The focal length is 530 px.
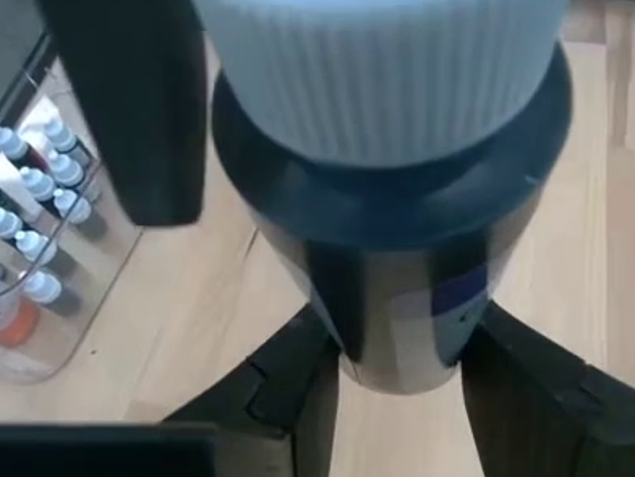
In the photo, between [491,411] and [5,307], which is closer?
[491,411]

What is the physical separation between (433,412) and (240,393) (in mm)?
265

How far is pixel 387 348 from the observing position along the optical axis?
0.243 ft

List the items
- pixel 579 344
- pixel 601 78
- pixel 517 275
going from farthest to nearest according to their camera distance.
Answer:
1. pixel 601 78
2. pixel 517 275
3. pixel 579 344

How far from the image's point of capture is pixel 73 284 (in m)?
0.373

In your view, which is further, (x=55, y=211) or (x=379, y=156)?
(x=55, y=211)

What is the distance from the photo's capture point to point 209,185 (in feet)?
1.317

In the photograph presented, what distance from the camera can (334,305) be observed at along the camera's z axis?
0.210 feet

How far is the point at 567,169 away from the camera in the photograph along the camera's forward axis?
0.374m

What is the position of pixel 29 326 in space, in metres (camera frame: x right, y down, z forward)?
(-0.193, 0.060, 0.361)

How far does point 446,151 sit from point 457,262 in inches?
0.52

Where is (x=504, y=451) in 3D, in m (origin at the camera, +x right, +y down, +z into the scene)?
(0.029, 0.033, 0.081)

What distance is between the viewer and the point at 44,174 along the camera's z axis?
377mm

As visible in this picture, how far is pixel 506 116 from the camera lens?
43 mm

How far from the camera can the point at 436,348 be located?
0.077 m

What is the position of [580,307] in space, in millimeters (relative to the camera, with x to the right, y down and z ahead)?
(168, 44, 326)

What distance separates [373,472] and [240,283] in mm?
147

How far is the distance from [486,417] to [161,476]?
6.8 centimetres

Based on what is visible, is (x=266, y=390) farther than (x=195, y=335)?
No

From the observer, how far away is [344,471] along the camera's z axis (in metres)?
0.298

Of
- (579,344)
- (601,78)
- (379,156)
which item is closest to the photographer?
(379,156)

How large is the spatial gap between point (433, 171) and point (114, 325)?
1.143ft
